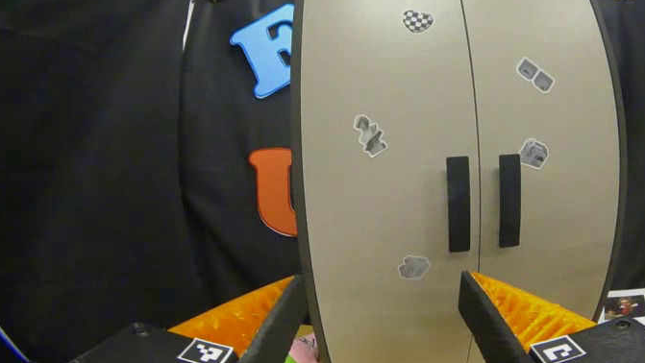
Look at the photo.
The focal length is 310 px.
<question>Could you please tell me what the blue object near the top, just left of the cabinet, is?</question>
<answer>A blue letter F</answer>
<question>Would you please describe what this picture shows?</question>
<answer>A beige double-door cabinet with black handles and several stickers stands in front of a black cloth with colourful letters on it, while orange and black gripper fingers reach in from the bottom.</answer>
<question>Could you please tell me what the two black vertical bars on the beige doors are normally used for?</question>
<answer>Pulling the doors open</answer>
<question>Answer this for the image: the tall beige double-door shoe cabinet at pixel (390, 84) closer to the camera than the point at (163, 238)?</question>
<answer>Yes.</answer>
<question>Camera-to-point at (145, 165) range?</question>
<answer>32.5 inches.</answer>
